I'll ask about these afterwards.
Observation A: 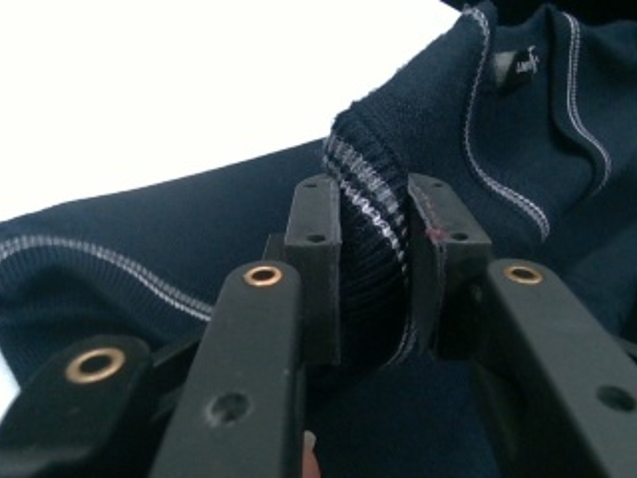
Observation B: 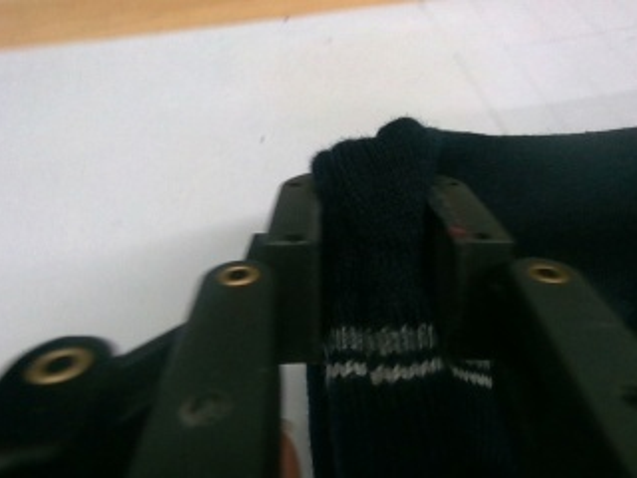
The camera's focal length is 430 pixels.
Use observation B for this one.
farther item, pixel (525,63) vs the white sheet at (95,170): pixel (525,63)
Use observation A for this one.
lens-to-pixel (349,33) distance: 48 cm
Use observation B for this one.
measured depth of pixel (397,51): 22 cm
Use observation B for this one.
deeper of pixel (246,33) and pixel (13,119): pixel (246,33)
